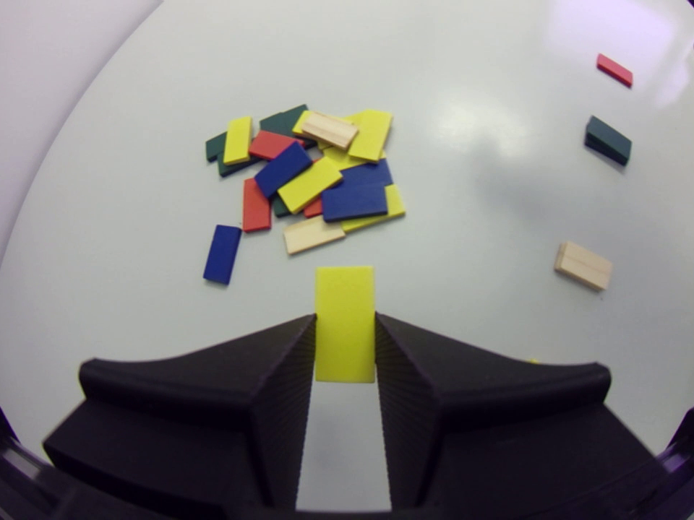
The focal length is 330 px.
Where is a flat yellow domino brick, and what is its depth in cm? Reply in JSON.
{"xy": [345, 295], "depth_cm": 13.9}
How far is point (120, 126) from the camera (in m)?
0.320
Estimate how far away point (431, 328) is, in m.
0.187
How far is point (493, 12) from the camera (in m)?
0.254
